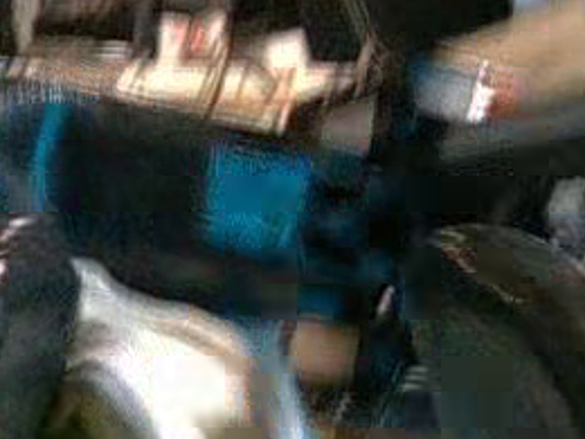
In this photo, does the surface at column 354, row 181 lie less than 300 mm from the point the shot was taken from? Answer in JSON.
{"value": true}

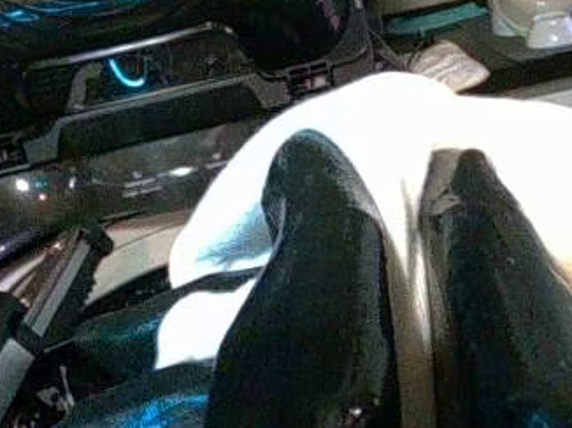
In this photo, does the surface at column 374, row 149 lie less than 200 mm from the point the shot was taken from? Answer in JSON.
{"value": true}

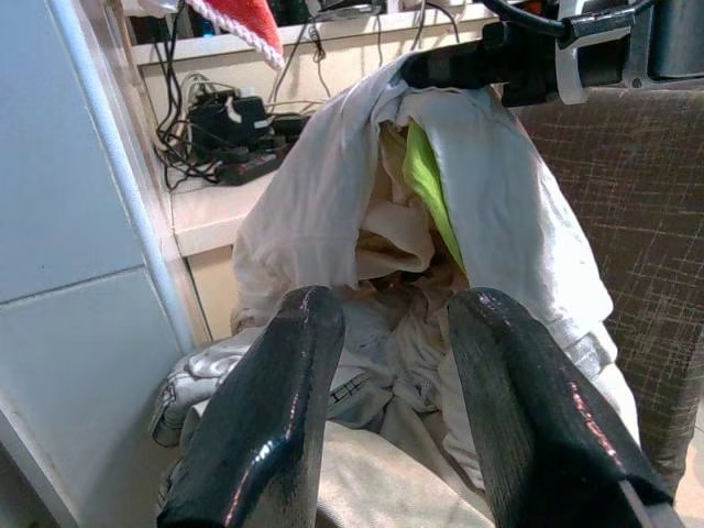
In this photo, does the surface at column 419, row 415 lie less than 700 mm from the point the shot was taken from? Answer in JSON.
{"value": true}

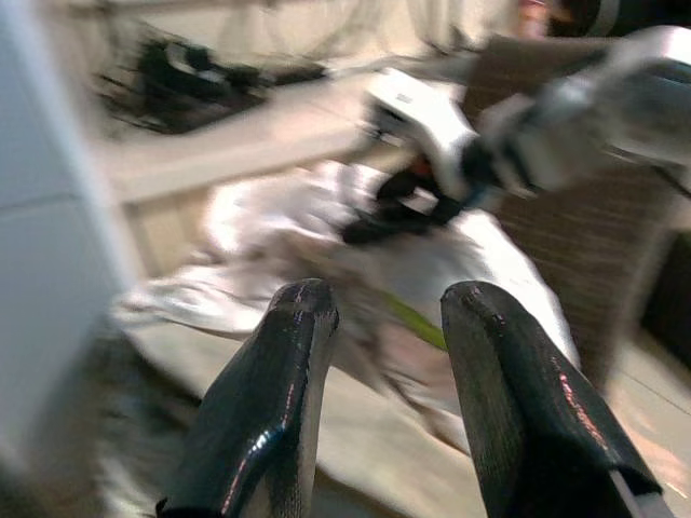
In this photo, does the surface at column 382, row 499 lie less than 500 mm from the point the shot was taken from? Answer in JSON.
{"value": true}

